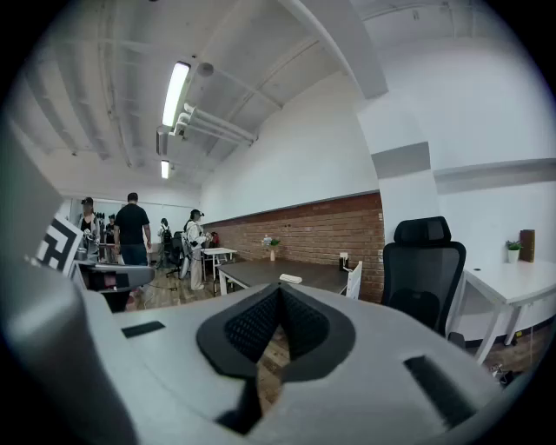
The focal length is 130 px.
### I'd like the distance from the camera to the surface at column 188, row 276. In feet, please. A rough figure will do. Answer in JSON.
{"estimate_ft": 9}

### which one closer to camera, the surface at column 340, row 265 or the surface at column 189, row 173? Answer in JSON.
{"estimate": "surface at column 340, row 265"}

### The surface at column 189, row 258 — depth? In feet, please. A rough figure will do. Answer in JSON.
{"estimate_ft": 7}

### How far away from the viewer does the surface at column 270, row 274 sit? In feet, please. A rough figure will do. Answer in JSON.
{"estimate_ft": 4}

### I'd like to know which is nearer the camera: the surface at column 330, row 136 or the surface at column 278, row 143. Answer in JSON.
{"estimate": "surface at column 330, row 136"}

